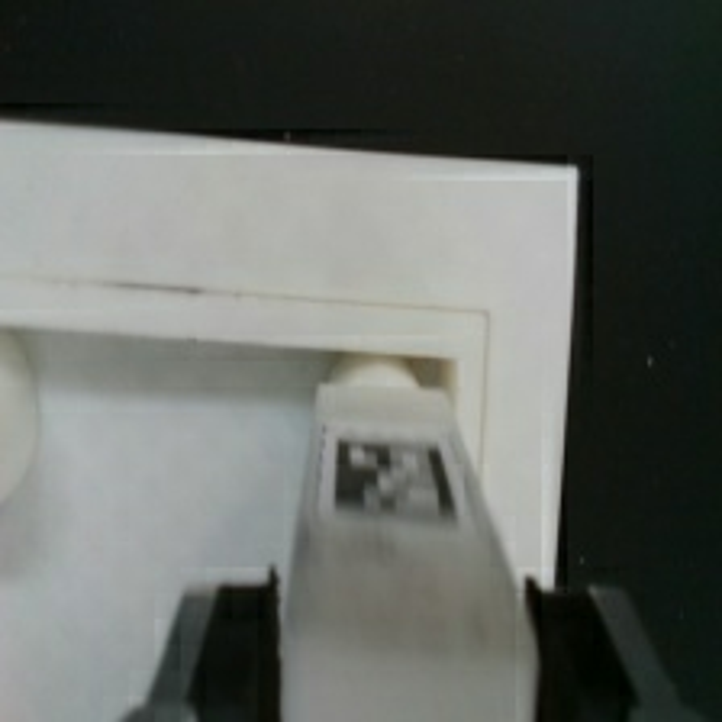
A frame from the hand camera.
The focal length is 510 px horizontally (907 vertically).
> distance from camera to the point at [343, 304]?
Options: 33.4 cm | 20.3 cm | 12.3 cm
12.3 cm
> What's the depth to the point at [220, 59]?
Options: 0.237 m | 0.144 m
0.144 m
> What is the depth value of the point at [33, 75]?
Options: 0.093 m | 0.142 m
0.142 m
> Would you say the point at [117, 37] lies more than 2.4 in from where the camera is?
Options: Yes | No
Yes
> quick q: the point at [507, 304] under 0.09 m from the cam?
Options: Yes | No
No
